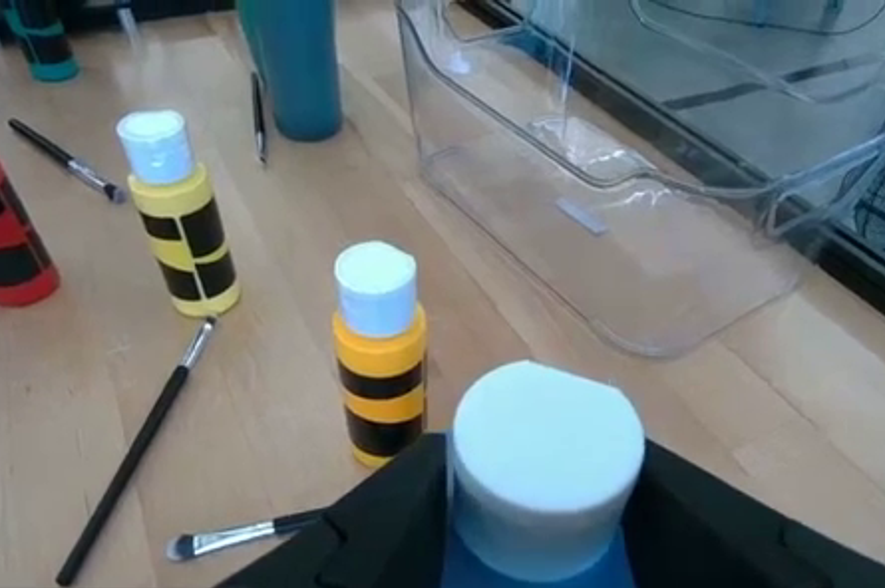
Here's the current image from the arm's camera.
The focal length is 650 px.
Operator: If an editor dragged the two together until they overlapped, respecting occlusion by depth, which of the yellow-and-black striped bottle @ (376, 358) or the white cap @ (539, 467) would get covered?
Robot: the yellow-and-black striped bottle
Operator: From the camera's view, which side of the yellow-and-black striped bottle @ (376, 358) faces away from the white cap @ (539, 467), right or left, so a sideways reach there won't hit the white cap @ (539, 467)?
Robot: left
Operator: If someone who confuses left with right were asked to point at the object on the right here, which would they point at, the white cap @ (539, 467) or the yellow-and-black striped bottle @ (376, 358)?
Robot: the yellow-and-black striped bottle
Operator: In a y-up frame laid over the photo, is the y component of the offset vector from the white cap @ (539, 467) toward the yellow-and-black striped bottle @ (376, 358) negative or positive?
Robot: positive
